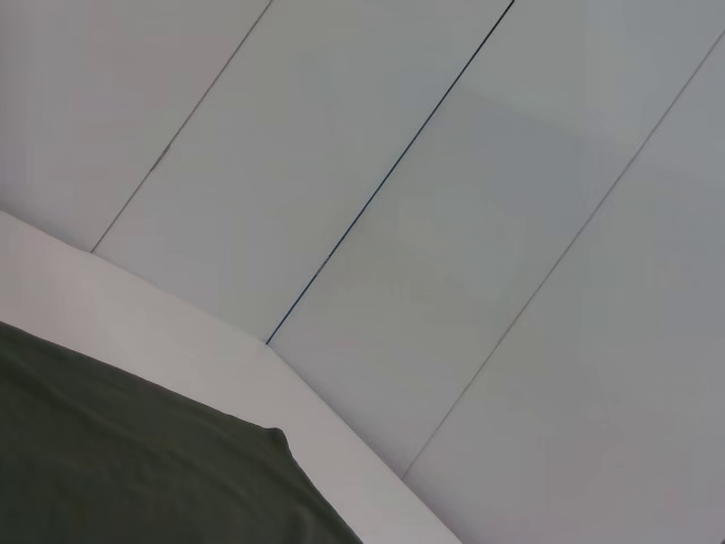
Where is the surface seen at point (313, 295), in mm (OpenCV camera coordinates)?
(-82, 36, 1340)

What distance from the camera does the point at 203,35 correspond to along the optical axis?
102.6 centimetres

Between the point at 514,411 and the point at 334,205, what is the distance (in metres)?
0.518

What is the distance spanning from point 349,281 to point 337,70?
382 millimetres

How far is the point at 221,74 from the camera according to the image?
107.0 cm

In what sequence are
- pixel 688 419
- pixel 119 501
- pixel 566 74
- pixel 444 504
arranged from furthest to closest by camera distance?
pixel 566 74 → pixel 444 504 → pixel 688 419 → pixel 119 501

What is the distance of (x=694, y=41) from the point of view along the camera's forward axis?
3.641ft

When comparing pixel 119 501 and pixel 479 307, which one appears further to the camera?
pixel 479 307

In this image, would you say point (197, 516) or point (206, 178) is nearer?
point (197, 516)

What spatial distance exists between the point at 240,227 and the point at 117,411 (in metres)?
0.663

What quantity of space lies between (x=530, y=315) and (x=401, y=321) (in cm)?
23.3

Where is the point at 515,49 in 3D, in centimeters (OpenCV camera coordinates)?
(30.0, -42.5, 129.7)

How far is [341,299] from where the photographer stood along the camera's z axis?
1300 millimetres

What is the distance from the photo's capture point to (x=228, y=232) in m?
1.192

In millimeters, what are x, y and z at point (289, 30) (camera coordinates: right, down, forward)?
(-105, -394, 1107)

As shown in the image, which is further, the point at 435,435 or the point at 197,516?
the point at 435,435

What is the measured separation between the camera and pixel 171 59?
1011 millimetres

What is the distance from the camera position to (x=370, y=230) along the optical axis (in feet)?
4.345

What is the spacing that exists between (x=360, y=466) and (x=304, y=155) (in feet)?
1.811

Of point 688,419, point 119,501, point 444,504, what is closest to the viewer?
point 119,501

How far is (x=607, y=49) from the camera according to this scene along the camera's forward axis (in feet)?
3.909

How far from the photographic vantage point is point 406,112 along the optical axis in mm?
1320

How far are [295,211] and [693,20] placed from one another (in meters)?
0.732
